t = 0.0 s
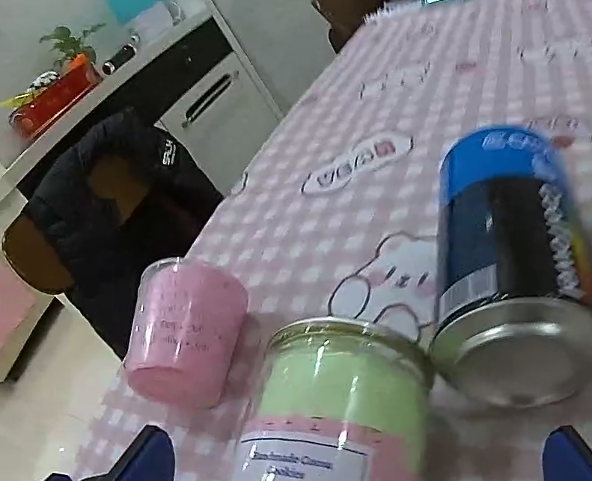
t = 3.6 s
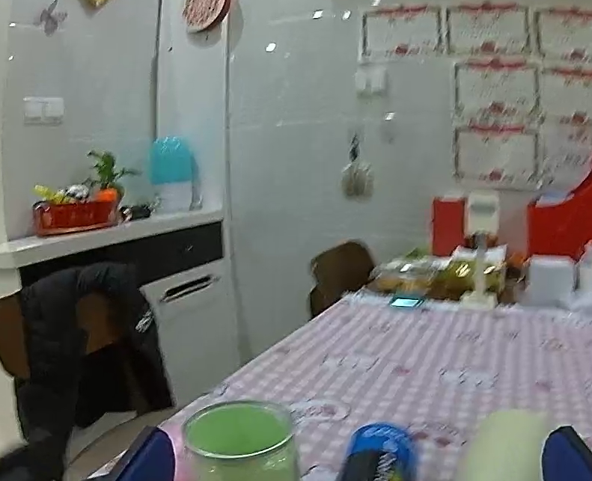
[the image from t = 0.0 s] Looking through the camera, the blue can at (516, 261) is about 13.6 cm away.
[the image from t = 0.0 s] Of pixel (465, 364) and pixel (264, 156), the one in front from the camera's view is pixel (465, 364).
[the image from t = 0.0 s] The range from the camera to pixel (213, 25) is 141.1 cm.
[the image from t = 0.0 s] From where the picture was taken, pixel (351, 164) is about 37.1 cm away.
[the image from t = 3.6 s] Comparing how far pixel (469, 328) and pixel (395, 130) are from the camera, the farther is pixel (395, 130).
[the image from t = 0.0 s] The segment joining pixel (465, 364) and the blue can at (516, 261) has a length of 3.7 cm.
